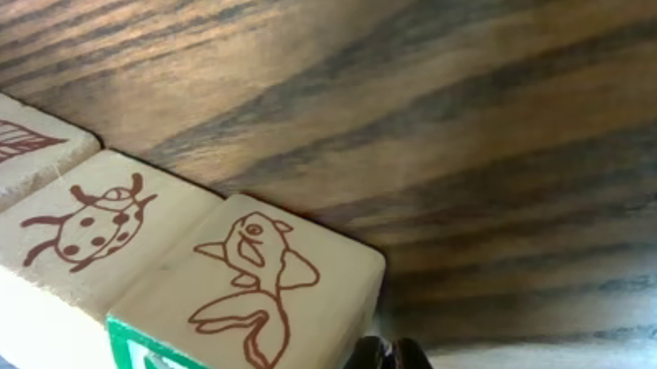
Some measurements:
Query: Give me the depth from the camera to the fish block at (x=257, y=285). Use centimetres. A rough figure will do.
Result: roughly 8 cm
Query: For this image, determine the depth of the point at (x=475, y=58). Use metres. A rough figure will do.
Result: roughly 0.07 m
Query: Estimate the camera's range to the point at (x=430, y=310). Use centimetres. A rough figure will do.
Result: roughly 9 cm
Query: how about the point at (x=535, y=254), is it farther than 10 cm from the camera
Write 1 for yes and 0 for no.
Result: 0
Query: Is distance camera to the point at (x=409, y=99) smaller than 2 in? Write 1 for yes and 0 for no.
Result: 0
